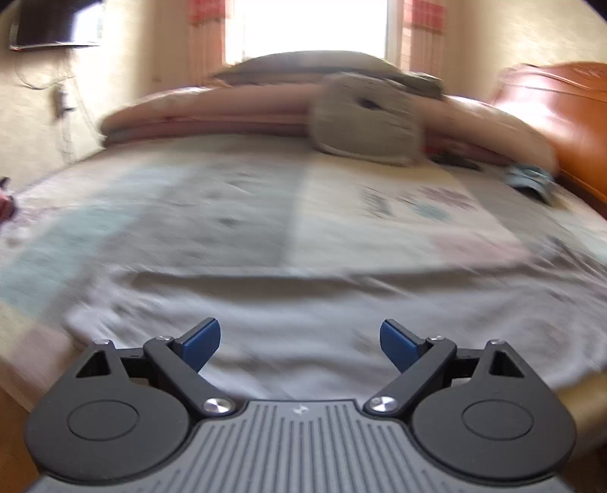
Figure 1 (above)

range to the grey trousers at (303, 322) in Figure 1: 196mm.
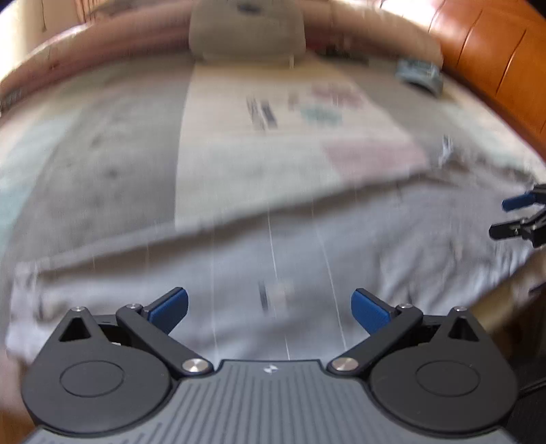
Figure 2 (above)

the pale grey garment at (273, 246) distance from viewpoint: 205mm.
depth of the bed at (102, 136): 300mm.
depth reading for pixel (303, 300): 179mm.
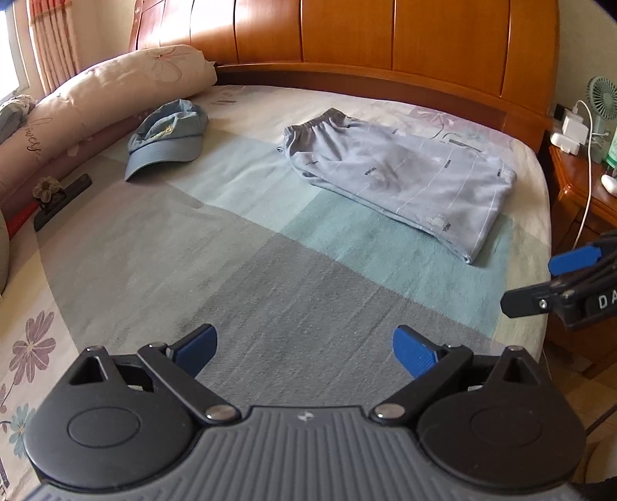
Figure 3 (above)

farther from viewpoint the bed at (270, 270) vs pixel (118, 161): Pixel (118, 161).
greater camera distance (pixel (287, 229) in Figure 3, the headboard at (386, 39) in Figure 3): The headboard at (386, 39) in Figure 3.
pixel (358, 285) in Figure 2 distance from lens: 189mm.
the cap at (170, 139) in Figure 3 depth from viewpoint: 450mm.
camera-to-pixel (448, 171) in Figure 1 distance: 610mm.
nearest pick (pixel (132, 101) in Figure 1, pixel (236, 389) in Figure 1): Pixel (236, 389) in Figure 1.
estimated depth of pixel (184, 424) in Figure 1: 51mm.
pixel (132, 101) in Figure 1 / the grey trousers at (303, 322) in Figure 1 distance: 2317mm.
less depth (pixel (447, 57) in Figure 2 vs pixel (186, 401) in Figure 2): Pixel (186, 401) in Figure 2.
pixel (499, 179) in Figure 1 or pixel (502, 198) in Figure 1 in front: Pixel (502, 198) in Figure 1.
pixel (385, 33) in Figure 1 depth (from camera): 1895mm.
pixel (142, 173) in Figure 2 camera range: 251mm.
